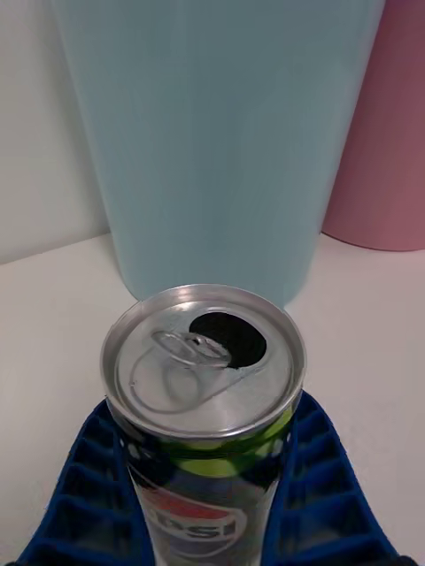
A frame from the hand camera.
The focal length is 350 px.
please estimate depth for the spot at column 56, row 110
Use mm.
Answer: The estimated depth of the spot at column 56, row 110 from the camera is 237 mm.
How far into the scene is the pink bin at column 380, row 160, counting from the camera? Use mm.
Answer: The distance between the lens and the pink bin at column 380, row 160 is 241 mm.
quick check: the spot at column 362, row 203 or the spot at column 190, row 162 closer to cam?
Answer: When the spot at column 362, row 203 and the spot at column 190, row 162 are compared by distance to the camera, the closer is the spot at column 190, row 162.
